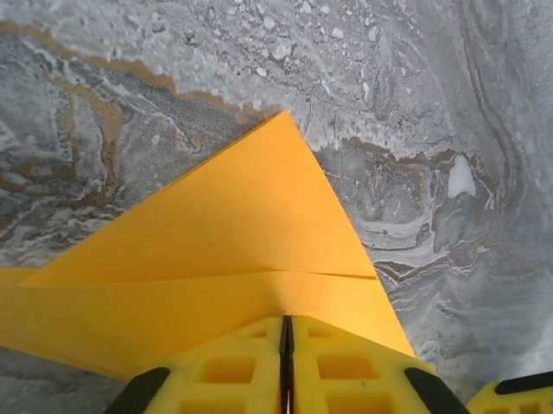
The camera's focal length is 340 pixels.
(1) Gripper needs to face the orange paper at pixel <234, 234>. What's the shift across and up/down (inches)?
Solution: Left 0.5 inches and up 1.2 inches
